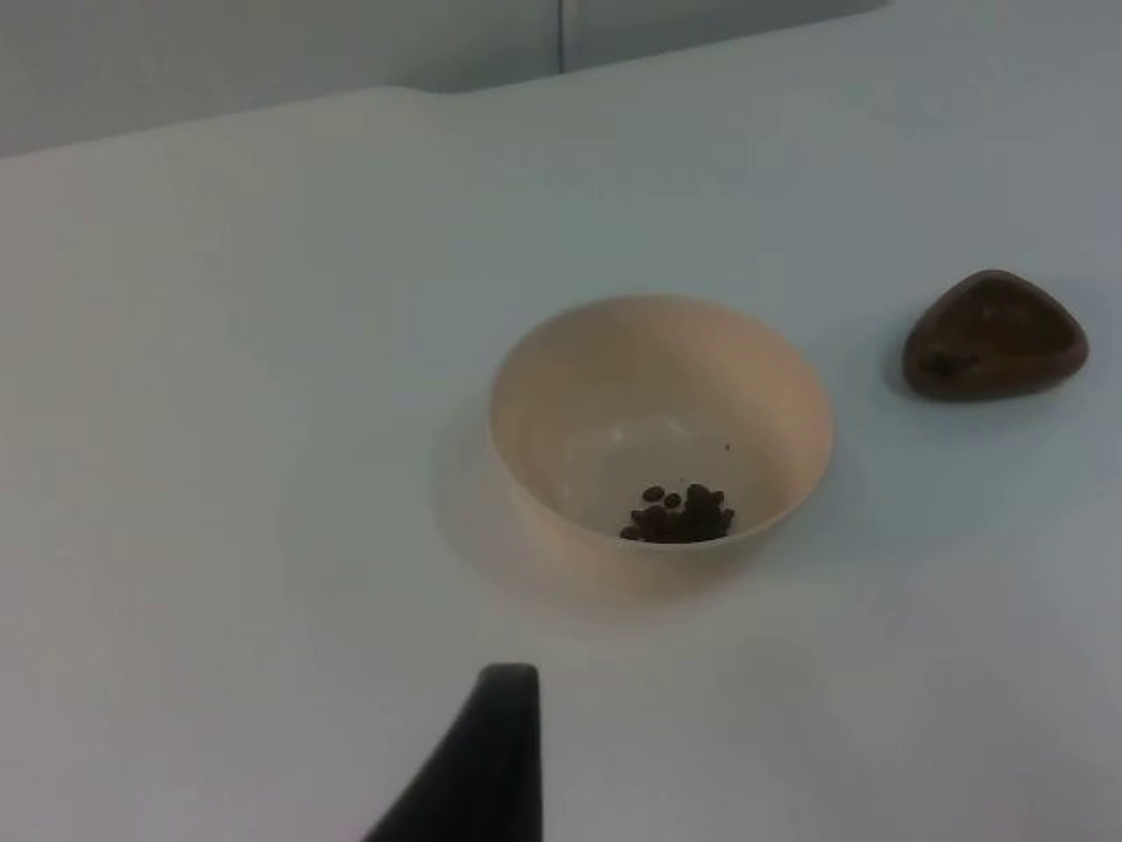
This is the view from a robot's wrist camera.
To grasp the cup at x=994, y=335, the gripper must open about 3.6 in.
The bowl at x=579, y=404 and the cup at x=994, y=335 sit about 8.9 in from each other.
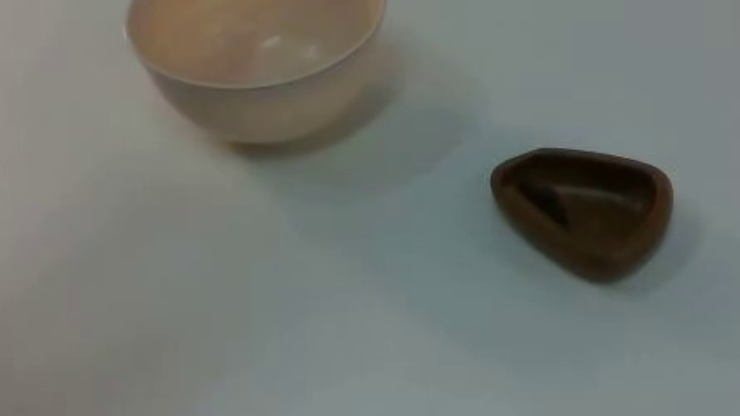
The cup at x=582, y=208 and the bowl at x=255, y=27 sit about 9.6 in from each other.
